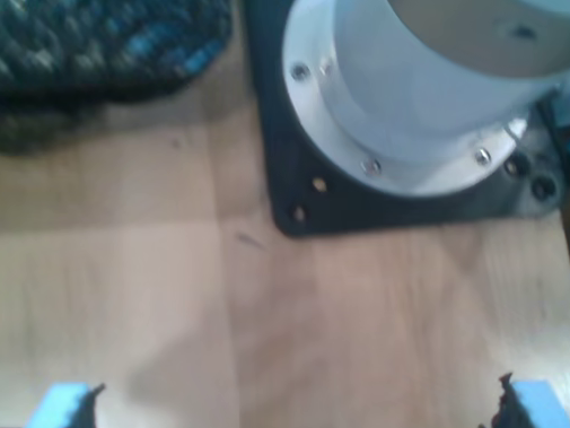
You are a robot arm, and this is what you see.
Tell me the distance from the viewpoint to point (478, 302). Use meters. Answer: 0.325 m
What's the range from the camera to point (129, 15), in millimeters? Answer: 225 mm
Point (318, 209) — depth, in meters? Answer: 0.317 m
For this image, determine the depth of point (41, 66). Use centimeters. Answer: 21.9 cm
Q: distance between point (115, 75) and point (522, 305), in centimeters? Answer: 21.6 cm
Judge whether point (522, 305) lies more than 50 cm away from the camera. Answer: nope
